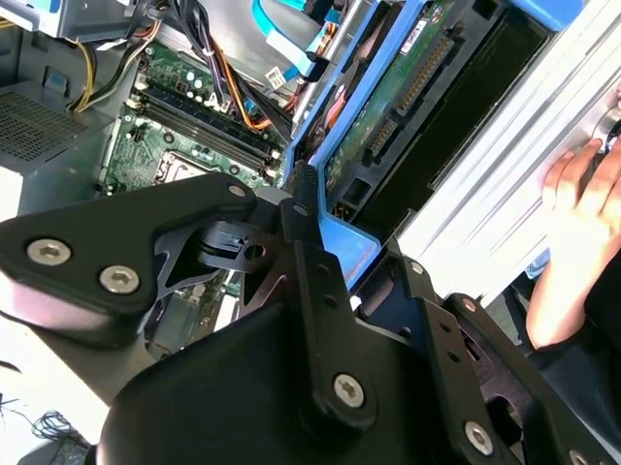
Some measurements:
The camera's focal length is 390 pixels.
Q1. Quick one: depth of the spot at pixel <222, 162>? Answer in a sentence.
A1. That's 41.6 centimeters.

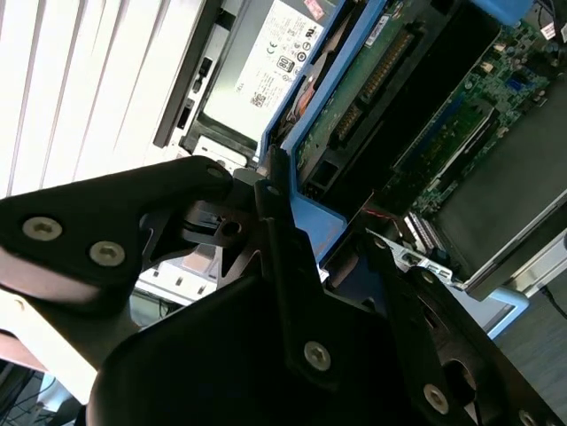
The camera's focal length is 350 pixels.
Q2. Quick one: depth of the spot at pixel <226, 139>? Answer in a sentence.
A2. That's 29.4 centimeters.

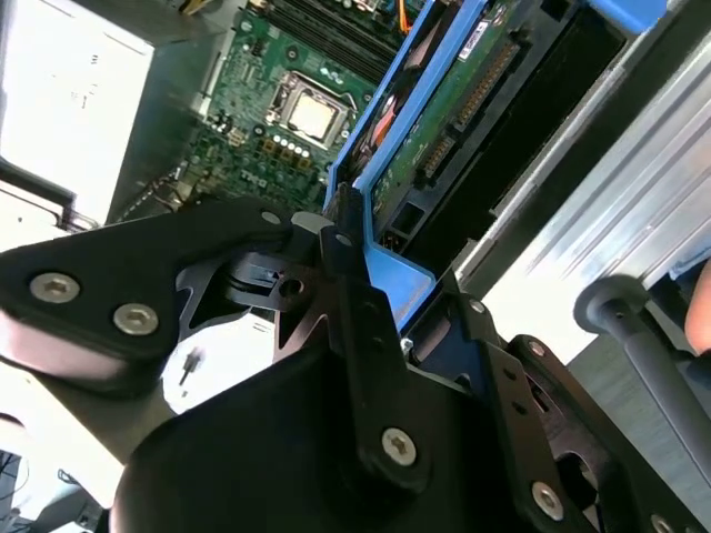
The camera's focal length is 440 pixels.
Q3. Quick one: depth of the spot at pixel <67, 510>? Answer in a sentence.
A3. That's 193.7 centimeters.

